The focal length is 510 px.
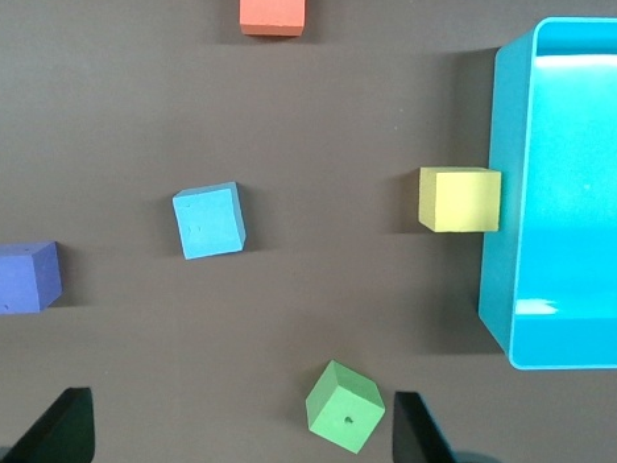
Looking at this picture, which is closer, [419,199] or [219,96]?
[219,96]

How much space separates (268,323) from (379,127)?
24.9cm

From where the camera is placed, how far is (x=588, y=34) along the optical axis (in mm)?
466

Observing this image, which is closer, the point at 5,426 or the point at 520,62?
the point at 520,62

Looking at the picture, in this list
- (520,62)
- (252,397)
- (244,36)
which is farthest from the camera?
(252,397)

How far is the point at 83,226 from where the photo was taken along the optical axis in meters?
0.54

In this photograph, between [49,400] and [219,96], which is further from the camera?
[49,400]

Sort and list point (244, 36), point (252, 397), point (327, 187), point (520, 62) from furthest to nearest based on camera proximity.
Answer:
point (252, 397), point (327, 187), point (244, 36), point (520, 62)

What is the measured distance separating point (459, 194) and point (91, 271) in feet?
1.30

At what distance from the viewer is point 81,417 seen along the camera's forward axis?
140mm

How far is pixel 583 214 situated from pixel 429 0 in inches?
11.29

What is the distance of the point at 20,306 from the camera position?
0.49 meters

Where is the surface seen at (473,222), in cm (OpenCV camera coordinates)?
(16.2, -0.9, 51.0)

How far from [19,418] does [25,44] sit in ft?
1.39

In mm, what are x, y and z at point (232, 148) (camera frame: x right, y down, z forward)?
(-81, -88, 535)

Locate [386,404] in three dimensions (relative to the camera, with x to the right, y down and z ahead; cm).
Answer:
(9.2, 20.3, 61.1)

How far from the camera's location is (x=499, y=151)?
52.5 cm

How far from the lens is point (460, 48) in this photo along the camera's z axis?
53.1 centimetres

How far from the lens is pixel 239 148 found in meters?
0.54

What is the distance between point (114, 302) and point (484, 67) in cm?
47.4

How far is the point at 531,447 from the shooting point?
2.086 ft

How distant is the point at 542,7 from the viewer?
528 mm

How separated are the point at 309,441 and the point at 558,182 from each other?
1.343ft
